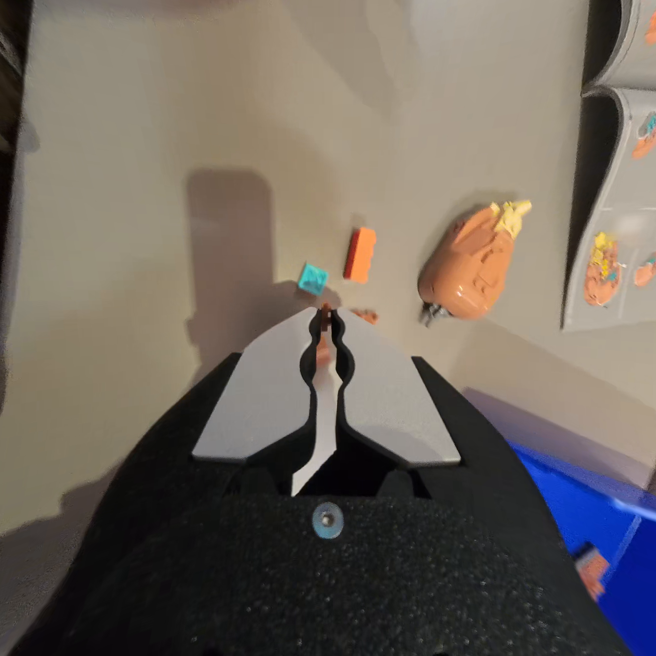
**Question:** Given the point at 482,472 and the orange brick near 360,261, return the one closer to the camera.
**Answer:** The closer one is the point at 482,472.

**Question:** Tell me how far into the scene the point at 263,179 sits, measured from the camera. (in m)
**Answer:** Approximately 0.169 metres.

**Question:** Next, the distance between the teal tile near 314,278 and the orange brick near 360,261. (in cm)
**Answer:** Approximately 3.2 centimetres.

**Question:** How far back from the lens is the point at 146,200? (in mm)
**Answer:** Maybe 157 millimetres.

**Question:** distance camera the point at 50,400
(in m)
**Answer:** That's 0.162 metres.

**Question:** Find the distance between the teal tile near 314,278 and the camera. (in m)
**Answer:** Roughly 0.182 metres.

